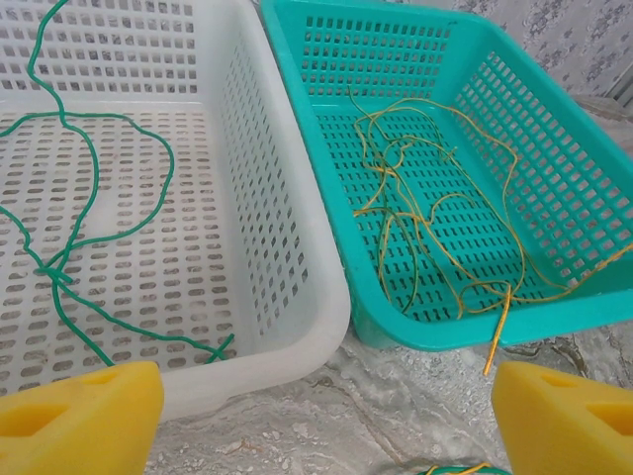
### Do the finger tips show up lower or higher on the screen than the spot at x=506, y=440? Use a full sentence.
The finger tips are higher in the photo.

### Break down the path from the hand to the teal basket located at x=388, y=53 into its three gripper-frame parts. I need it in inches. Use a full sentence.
The fingertips will meet the teal basket located at x=388, y=53 after a gripper-frame move of 2.6 inches right, 2.8 inches up and 15.7 inches forward.

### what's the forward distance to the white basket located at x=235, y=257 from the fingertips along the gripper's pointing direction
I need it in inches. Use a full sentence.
The forward offset of the white basket located at x=235, y=257 from the gripper's fingertips along the gripper's pointing direction is 7.4 inches.

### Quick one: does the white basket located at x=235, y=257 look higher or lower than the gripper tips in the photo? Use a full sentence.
The white basket located at x=235, y=257 is higher in the photo.

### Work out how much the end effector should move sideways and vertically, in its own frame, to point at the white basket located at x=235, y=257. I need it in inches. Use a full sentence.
The alignment correction needed for the white basket located at x=235, y=257 in the tool frame is 2.7 inches left and 2.7 inches down.

